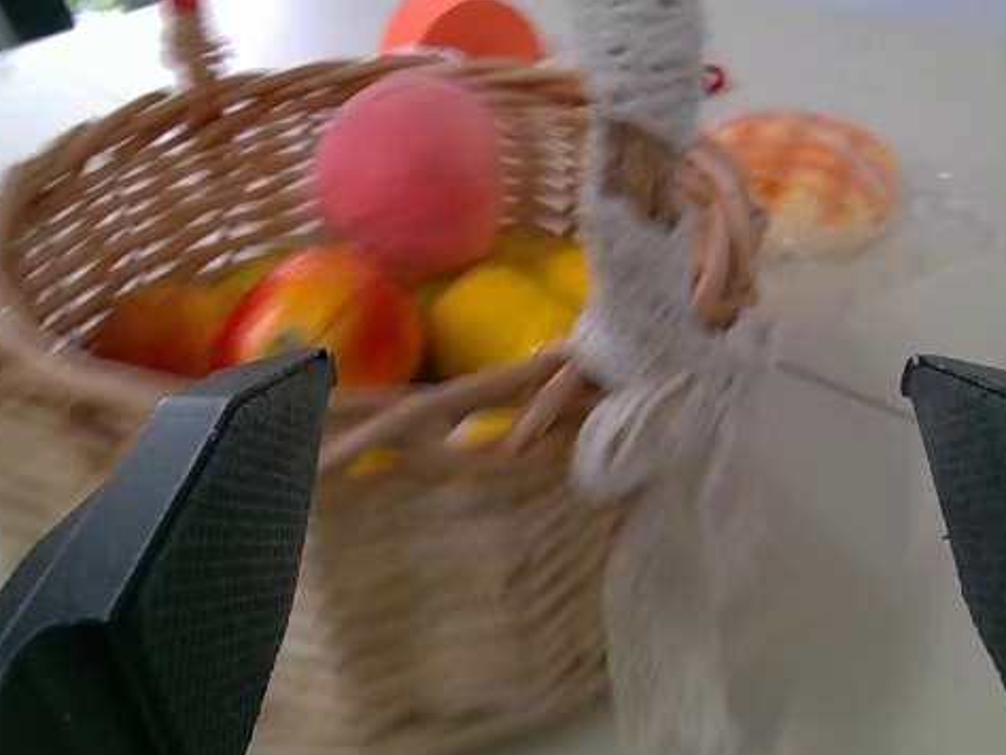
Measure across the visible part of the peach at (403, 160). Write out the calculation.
Real size ≈ 6.2 cm
Endpoints: (336, 111), (498, 230)
Size in the image = sqrt((498 - 336)^2 + (230 - 111)^2) = 201 px
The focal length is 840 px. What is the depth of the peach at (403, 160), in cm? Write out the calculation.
Depth = focal length * real size / size in the image = 840 * 6.2 / 201 = 25.9 cm
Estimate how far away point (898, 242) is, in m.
0.359
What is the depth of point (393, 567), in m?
0.146
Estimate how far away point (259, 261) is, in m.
0.292
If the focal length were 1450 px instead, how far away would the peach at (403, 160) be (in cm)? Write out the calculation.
Depth = focal length * real size / size in the image = 1450 * 6.2 / 201 = 44.7 cm
